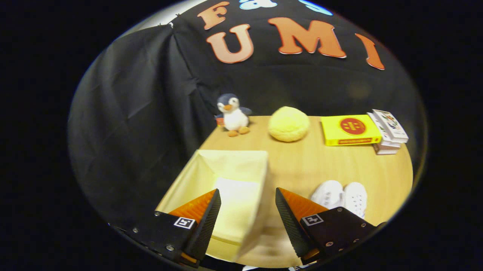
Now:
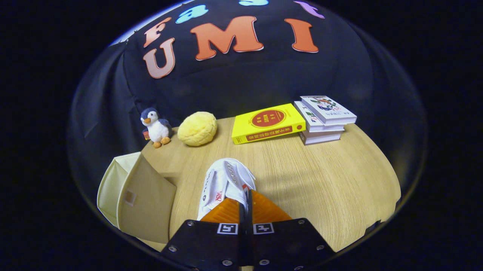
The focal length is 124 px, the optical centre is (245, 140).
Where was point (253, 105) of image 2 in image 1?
[329, 107]
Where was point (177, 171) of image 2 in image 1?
[272, 167]
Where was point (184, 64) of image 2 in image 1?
[261, 54]
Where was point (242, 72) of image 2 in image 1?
[328, 73]
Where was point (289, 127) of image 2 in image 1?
[370, 138]
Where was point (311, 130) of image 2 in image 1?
[382, 143]
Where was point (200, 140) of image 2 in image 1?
[295, 137]
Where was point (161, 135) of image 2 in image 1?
[240, 124]
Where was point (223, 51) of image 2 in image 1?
[309, 50]
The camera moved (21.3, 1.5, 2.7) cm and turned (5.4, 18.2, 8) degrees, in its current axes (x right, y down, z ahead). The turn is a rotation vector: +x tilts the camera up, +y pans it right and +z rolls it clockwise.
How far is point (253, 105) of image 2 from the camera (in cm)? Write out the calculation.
Same point in image 1: (329, 107)
Lens distortion: too large to triangulate
Estimated depth ≈ 65.2 cm
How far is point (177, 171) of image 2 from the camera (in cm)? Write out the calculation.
Same point in image 1: (272, 167)
Lens distortion: too large to triangulate
Estimated depth ≈ 38.5 cm
